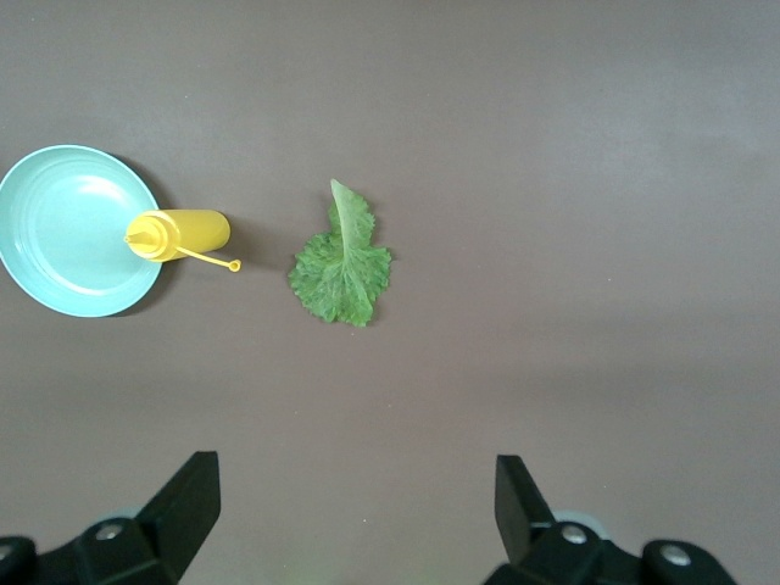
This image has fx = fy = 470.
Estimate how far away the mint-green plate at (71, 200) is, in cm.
54.7
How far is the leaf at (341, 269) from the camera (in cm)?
57.0
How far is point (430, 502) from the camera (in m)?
0.632
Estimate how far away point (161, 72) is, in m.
0.533
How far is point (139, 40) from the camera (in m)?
0.527
